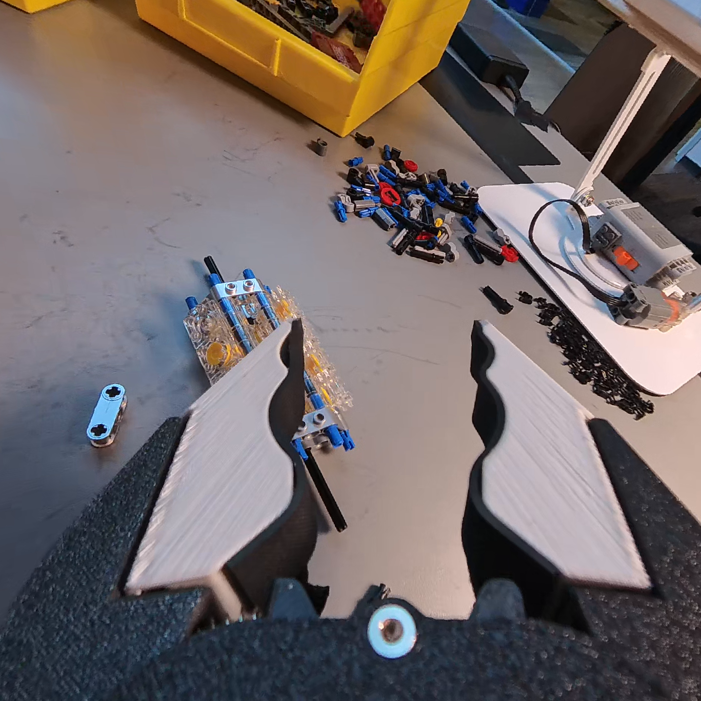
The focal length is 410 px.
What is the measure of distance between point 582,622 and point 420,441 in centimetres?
14.8

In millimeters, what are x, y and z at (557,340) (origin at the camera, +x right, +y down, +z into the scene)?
(145, -6, 273)

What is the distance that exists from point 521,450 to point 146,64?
380 millimetres

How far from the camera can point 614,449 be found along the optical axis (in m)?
0.08

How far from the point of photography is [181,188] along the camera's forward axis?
0.852ft

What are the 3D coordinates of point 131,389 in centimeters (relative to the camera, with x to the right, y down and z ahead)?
(-8.8, 1.7, 18.0)

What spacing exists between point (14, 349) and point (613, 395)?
317 mm

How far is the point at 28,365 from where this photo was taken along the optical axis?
176 millimetres

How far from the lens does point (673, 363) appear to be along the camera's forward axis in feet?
0.96

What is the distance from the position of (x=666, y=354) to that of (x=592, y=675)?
0.34 metres

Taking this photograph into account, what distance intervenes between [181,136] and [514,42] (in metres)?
4.21

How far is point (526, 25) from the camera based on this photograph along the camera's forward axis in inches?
153.49

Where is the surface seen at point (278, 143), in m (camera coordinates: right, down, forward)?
(-0.050, -0.150, 0.317)

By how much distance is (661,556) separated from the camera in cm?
5.9

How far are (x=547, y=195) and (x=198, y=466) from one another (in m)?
0.42

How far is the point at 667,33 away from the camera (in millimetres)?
237

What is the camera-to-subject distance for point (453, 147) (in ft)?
1.31

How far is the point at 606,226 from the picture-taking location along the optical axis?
1.064 feet
